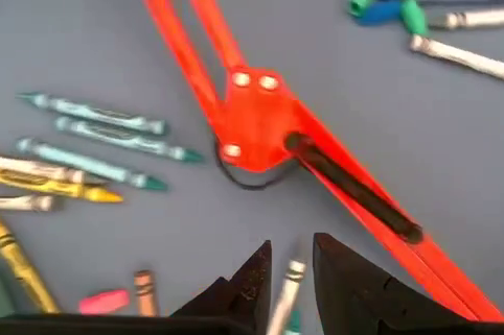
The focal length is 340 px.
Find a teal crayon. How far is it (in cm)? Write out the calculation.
Location: (31, 146)
Opposite edges: (17, 142), (167, 188)
Size in the image = √((167 - 17)² + (188 - 142)²) = 157 px
True size ≈ 9.2 cm
Distance = focal length × true size / size in the image = 340 × 9.2 / 157 = 19.9 cm
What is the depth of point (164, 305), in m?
0.201
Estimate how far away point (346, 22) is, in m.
0.216
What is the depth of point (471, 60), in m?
0.212
